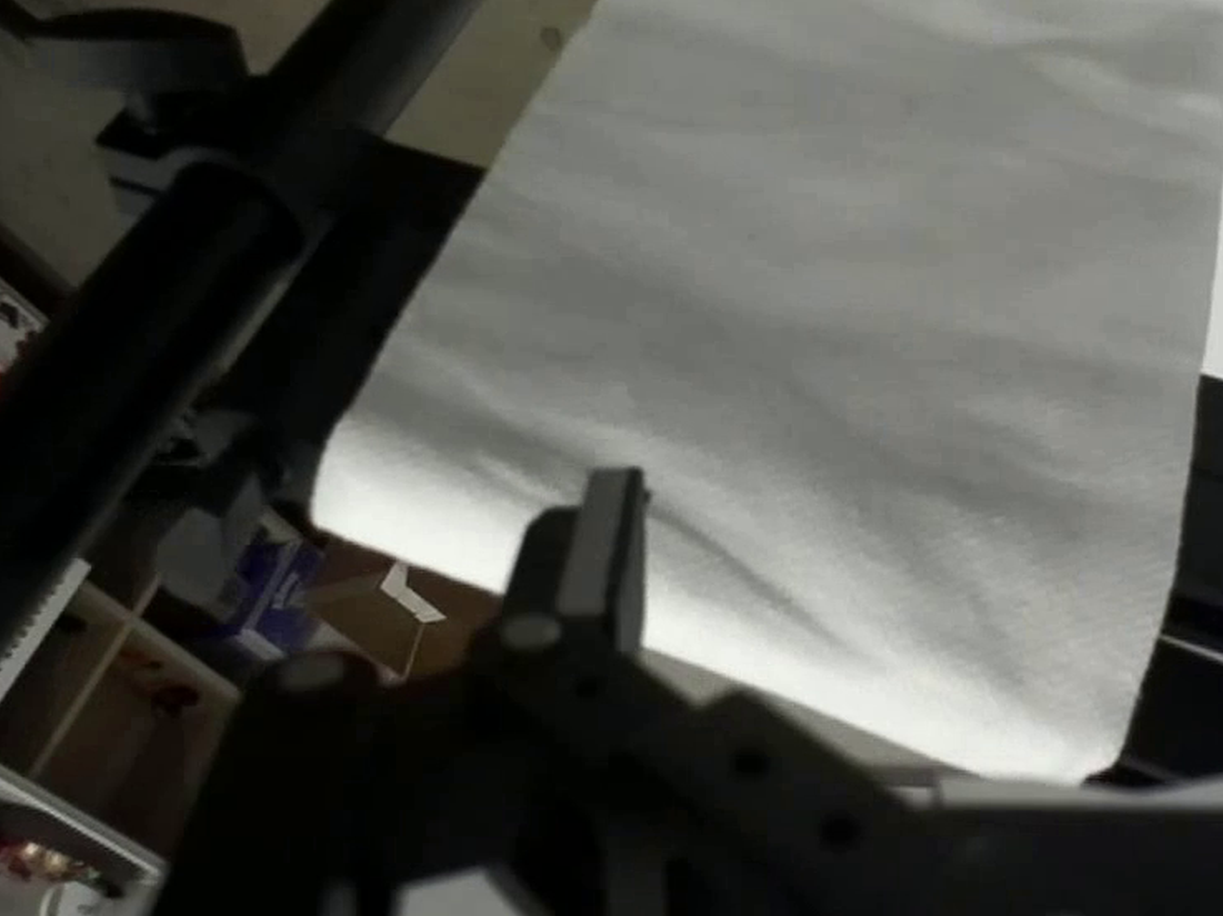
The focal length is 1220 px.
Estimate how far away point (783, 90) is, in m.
0.27
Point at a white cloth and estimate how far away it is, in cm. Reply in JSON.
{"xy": [875, 242], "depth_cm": 24.4}
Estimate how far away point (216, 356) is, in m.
0.23
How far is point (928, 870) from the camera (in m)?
0.08
